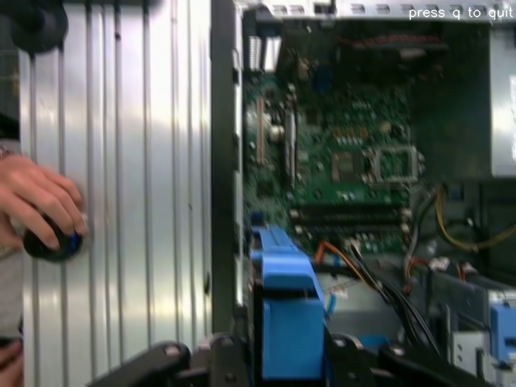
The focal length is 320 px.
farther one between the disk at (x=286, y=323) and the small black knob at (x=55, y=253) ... small black knob
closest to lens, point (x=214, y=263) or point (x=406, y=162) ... point (x=214, y=263)
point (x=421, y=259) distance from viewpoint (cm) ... 40.7
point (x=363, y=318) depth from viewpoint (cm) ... 44.8
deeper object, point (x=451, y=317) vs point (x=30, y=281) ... point (x=30, y=281)
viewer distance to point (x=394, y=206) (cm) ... 42.6
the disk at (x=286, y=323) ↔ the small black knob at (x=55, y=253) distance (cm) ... 38.9
